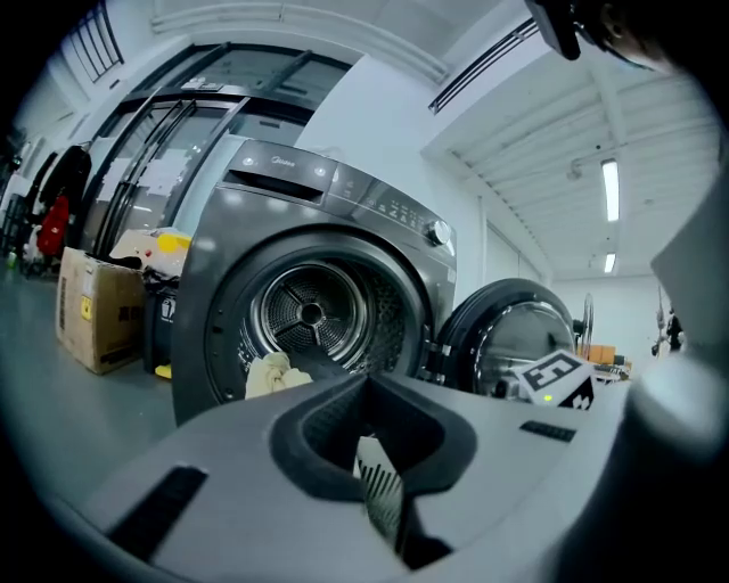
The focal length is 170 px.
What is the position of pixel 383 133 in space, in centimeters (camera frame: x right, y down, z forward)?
(18.3, -158.2, 138.2)

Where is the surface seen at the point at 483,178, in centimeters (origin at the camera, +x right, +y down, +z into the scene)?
(164.1, -154.5, 185.3)

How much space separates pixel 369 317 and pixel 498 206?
9.278 feet

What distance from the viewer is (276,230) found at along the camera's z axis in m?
0.253

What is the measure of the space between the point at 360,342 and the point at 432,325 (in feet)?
1.479

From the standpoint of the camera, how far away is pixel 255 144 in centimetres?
24.2

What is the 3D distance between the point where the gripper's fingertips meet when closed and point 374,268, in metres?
0.261

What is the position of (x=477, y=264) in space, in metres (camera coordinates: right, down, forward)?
(1.379, -0.301, 1.871)

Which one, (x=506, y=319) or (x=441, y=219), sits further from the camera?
(x=441, y=219)

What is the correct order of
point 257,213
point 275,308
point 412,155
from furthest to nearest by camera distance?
point 412,155
point 275,308
point 257,213

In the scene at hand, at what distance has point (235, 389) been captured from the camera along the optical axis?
23.3 centimetres

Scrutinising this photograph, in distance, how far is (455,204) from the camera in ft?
5.674

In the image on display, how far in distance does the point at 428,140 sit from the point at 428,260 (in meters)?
2.179

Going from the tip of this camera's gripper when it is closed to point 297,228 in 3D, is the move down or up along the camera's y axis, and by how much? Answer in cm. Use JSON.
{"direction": "up", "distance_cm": 15.7}

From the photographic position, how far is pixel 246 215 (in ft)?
0.772

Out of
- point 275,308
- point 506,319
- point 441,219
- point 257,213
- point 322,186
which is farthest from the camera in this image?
point 275,308

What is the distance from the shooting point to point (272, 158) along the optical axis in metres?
0.254

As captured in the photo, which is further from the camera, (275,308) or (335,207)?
(275,308)

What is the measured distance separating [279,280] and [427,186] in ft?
5.553

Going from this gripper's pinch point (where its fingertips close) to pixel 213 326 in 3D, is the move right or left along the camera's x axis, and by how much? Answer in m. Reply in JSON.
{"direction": "left", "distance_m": 0.254}

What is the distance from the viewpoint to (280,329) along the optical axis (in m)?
0.686

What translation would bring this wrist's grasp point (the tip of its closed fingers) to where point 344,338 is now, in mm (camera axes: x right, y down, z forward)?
(-107, 184, 687)

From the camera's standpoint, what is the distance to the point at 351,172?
31.2 cm

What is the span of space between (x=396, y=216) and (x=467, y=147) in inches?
87.42

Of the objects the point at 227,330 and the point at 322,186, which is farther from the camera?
the point at 322,186

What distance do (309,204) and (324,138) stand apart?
1459 millimetres

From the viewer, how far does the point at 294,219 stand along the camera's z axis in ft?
0.869
